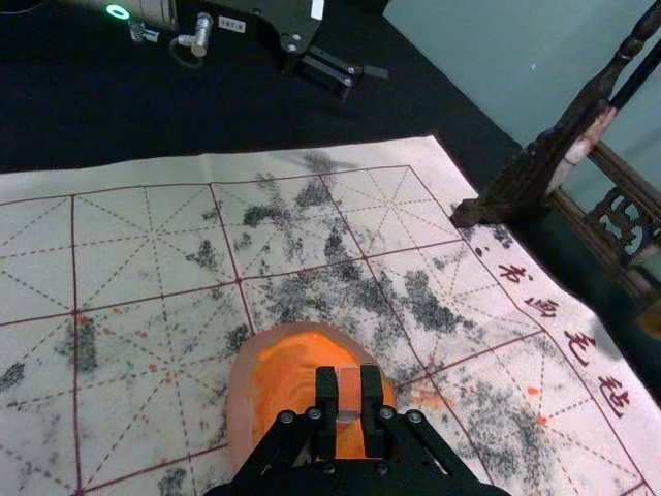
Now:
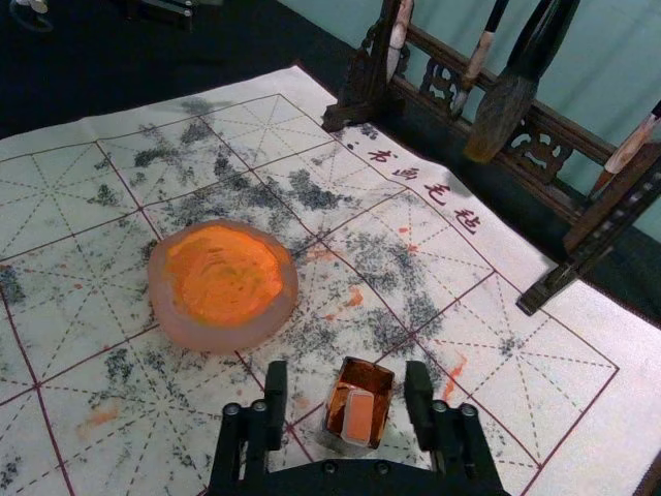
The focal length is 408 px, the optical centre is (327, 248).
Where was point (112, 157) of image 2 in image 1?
[222, 208]
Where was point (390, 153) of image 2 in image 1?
[525, 272]
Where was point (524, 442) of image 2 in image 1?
out of view
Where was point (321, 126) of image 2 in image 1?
[449, 218]
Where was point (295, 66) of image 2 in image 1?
[431, 137]
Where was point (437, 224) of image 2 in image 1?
[575, 392]
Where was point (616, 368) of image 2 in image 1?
out of view
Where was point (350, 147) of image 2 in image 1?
[479, 252]
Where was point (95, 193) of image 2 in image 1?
[196, 249]
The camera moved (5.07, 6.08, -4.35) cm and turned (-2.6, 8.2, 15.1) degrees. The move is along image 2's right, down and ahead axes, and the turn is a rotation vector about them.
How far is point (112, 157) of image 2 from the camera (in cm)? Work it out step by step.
In image 1: (222, 208)
Lens distortion: small
Without the rotation = (222, 208) rotated by (2.6, -8.2, -15.1) degrees = (147, 225)
Parallax in y = 225 - 157 = 68 px
Pixels from centre = 225 - 248 = -23 px
Depth = (focal length · move down - pixels from centre · move ahead) / parallax = (408 · 6.08 - (-23) · (-4.35)) / 68 = (2480.64 - 100.05) / 68 = 2380.59 / 68 = 35.0 cm
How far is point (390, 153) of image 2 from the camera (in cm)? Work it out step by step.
In image 1: (525, 272)
Lens distortion: small
Without the rotation = (525, 272) rotated by (2.6, -8.2, -15.1) degrees = (455, 211)
Parallax in x = 455 - 390 = 65 px
Pixels from centre = 455 - 327 = 128 px
Depth = (focal length · move right - pixels from centre · move ahead) / parallax = (408 · 5.07 - 128 · (-4.35)) / 65 = (2068.56 - (-556.8)) / 65 = 2625.36 / 65 = 40.4 cm
